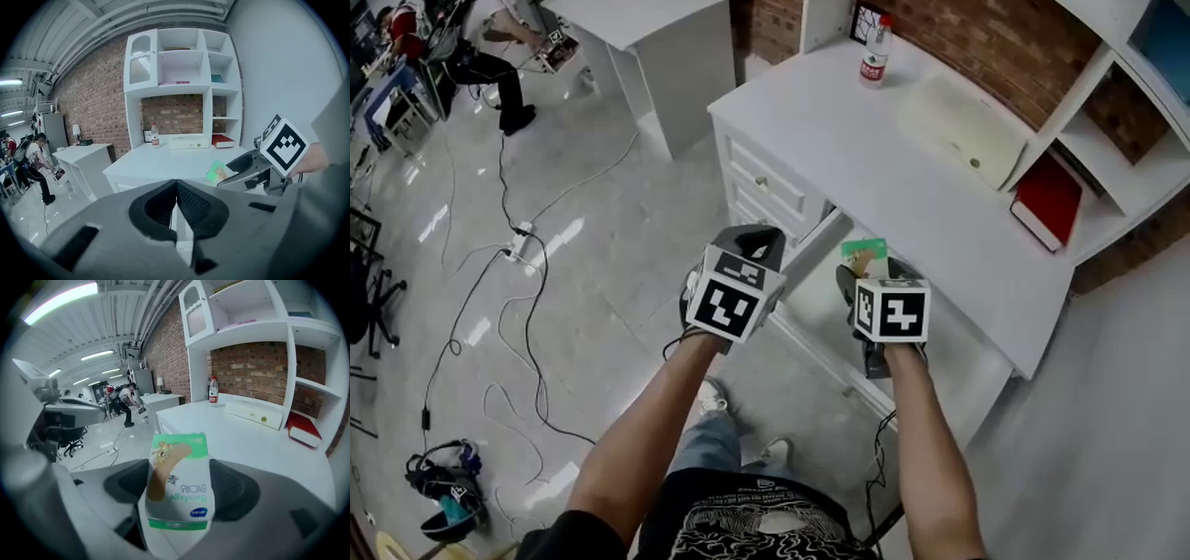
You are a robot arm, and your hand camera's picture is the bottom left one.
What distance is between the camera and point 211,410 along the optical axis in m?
0.554

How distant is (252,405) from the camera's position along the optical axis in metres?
0.381

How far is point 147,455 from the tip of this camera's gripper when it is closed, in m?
1.264

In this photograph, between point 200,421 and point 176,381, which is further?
point 176,381

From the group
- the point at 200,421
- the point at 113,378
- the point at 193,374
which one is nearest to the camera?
the point at 200,421

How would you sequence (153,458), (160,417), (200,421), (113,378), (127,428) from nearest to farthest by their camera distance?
(153,458), (200,421), (160,417), (127,428), (113,378)

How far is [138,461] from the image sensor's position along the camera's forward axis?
2.94 inches

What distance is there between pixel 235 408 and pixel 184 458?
0.491 m

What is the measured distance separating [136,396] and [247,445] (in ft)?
9.653

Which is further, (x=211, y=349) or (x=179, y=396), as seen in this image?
(x=179, y=396)

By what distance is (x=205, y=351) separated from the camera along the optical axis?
0.665 metres

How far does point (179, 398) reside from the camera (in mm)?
1545

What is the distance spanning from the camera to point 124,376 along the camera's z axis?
4.351 meters

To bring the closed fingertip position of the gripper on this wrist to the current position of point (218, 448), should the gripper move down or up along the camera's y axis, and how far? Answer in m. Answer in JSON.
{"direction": "down", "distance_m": 0.041}

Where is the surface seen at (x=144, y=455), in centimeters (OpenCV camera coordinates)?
(-52.5, 56.4, 117.9)

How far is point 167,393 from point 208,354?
110.0cm

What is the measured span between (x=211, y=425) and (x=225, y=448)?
0.151m

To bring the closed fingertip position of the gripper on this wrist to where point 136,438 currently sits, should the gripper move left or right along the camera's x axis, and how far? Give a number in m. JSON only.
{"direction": "left", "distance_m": 0.862}

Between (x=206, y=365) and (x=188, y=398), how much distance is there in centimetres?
61.4

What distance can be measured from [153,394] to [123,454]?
150.0cm

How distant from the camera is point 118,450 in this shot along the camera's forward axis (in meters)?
1.288

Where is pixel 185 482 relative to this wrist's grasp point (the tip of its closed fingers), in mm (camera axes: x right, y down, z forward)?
(14, 10, -36)

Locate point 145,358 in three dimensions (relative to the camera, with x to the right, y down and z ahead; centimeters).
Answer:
(-119.4, -227.6, 256.5)

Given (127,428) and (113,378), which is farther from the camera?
(113,378)

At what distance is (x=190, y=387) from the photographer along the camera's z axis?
1.193 metres

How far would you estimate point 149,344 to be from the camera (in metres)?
1.953

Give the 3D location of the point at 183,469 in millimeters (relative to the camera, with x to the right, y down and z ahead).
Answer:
(7, 52, 78)
